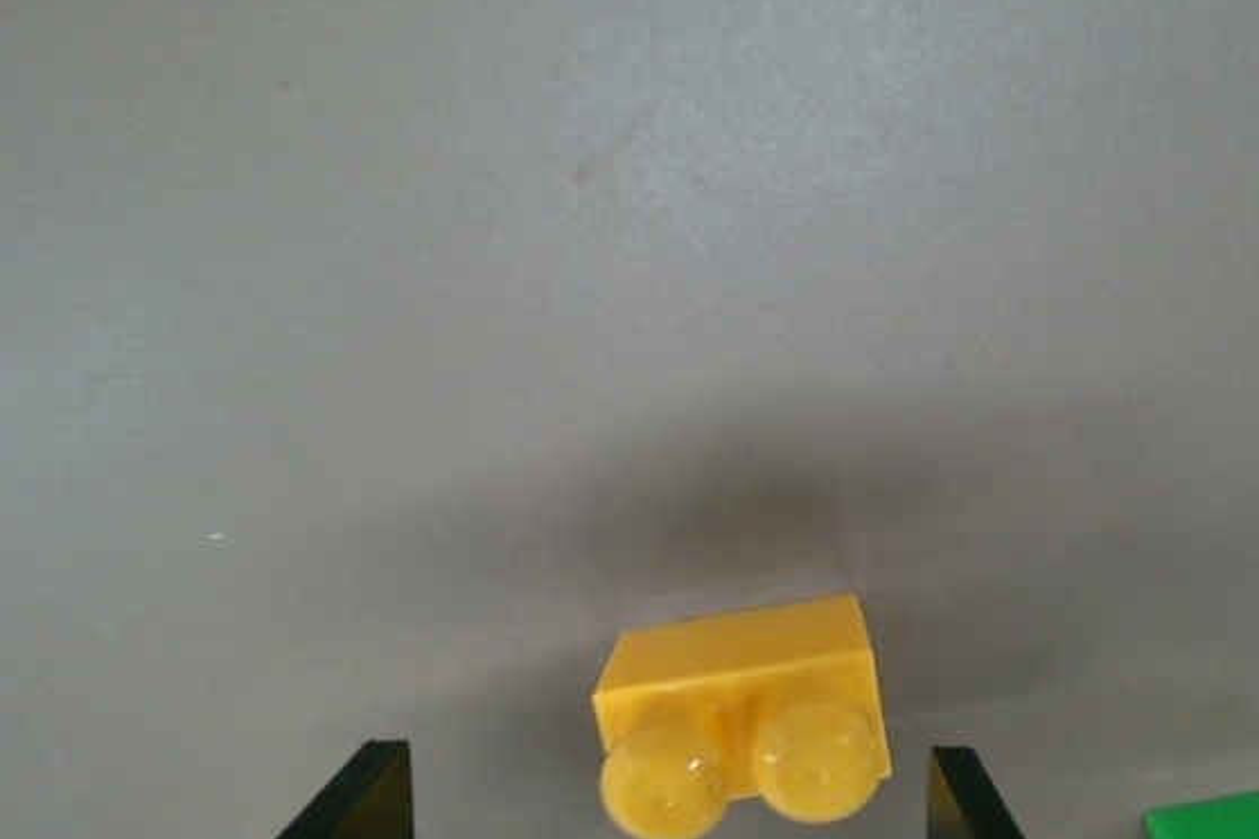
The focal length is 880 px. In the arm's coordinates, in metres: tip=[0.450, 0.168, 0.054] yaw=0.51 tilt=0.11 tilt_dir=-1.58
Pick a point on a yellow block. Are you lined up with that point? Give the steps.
Yellow block: at (741, 716)
Spot straight below the gripper: (684, 715)
Gap right in the picture ~ 0.012 m
Gap up in the picture ~ -0.003 m
Picture right, in the arm's axes = (cos(yaw), sin(yaw)) = (cos(0.51), sin(0.51)) = (0.873, 0.488)
Picture up, in the arm's axes = (-sin(yaw), cos(yaw)) = (-0.488, 0.873)
Move = gap right * picture right + gap up * picture up = 0.012 * (0.873, 0.488) + (-0.003) * (-0.488, 0.873) = (0.012, 0.003) m
Goal = tip + move = (0.450, 0.168) + (0.012, 0.003) = (0.462, 0.171) m
Length of the move = sqrt(0.012**2 + 0.003**2) = 0.012 m
Lined up (within 0.02 m)? 0.012 < 0.02, so yes
